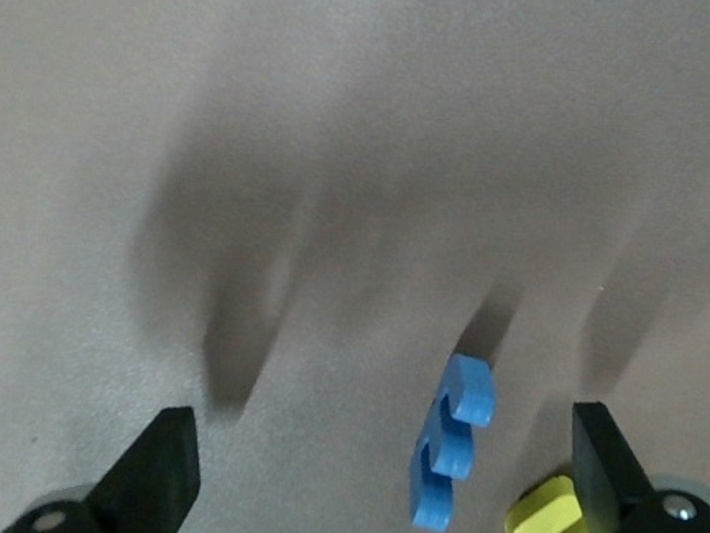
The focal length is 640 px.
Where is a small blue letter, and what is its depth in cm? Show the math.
Pixel: (447, 459)
Opposite edges: (417, 527), (481, 359)
Size in the image = √((481 − 417)² + (527 − 359)²) = 180 px
True size ≈ 4.0 cm
Depth = focal length × true size ÷ size in the image = 640 × 4.0 ÷ 180 = 14.2 cm
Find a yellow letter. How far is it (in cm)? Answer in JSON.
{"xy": [544, 528], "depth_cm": 16.3}
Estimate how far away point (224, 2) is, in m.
0.139
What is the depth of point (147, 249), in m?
0.149
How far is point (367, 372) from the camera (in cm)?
15.9
